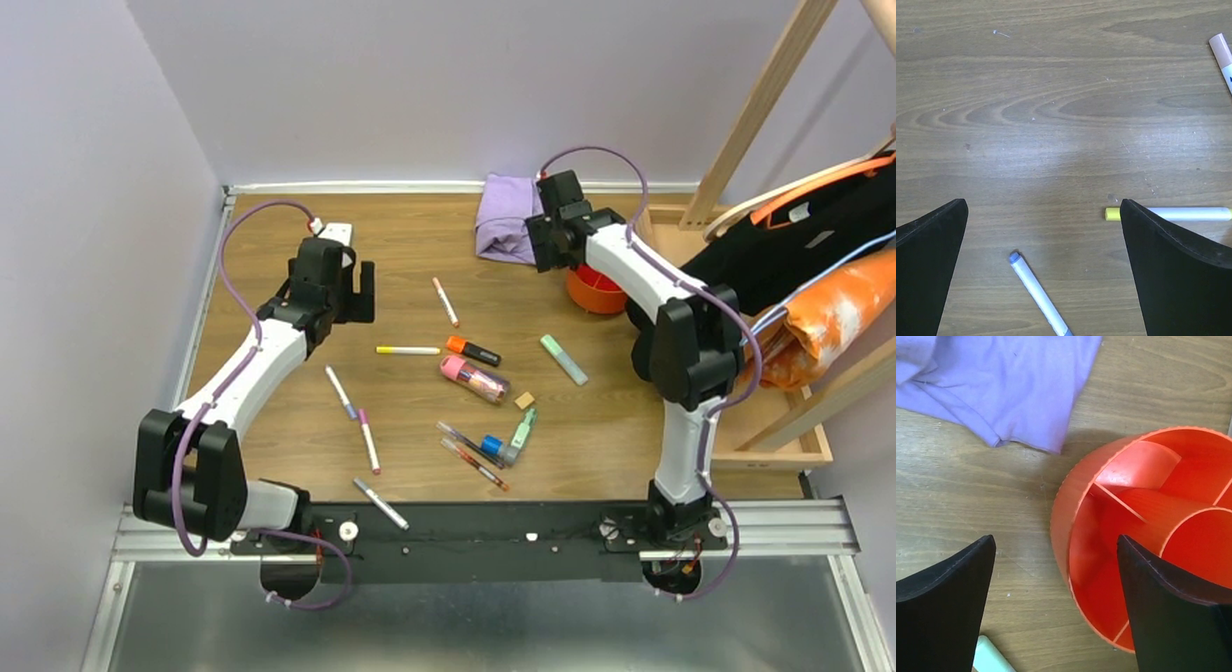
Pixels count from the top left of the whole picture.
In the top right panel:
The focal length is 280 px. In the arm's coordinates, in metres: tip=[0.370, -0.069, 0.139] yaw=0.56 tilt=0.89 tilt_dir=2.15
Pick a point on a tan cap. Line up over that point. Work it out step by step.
Tan cap: at (1223, 51)
Spot straight below the gripper: (1050, 192)
Gap right in the picture ≈ 0.162 m
Gap up in the picture ≈ 0.133 m
Picture right, in the arm's axes = (cos(yaw), sin(yaw)) = (cos(0.56), sin(0.56)) = (0.847, 0.531)
Picture up, in the arm's axes = (-sin(yaw), cos(yaw)) = (-0.531, 0.847)
Move = gap right × picture right + gap up × picture up = 0.162 × (0.847, 0.531) + 0.133 × (-0.531, 0.847) = (0.067, 0.199) m
Target = tip + move = (0.370, -0.069) + (0.067, 0.199) = (0.437, 0.130) m
Length of the move = √(0.067² + 0.199²) = 0.210 m
Lined up already (within 0.02 m)? 0.210 ≥ 0.02, so no
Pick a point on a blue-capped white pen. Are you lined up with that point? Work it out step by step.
Blue-capped white pen: at (1039, 294)
Spot straight below the gripper: (1050, 192)
Gap right in the picture ≈ -0.011 m
Gap up in the picture ≈ -0.100 m
Picture right, in the arm's axes = (cos(yaw), sin(yaw)) = (cos(0.56), sin(0.56)) = (0.847, 0.531)
Picture up, in the arm's axes = (-sin(yaw), cos(yaw)) = (-0.531, 0.847)
Move = gap right × picture right + gap up × picture up = -0.011 × (0.847, 0.531) + (-0.100) × (-0.531, 0.847) = (0.044, -0.091) m
Target = tip + move = (0.370, -0.069) + (0.044, -0.091) = (0.414, -0.160) m
Length of the move = √(0.044² + (-0.091)²) = 0.101 m
Lined up (within 0.02 m)? 0.101 ≥ 0.02, so no
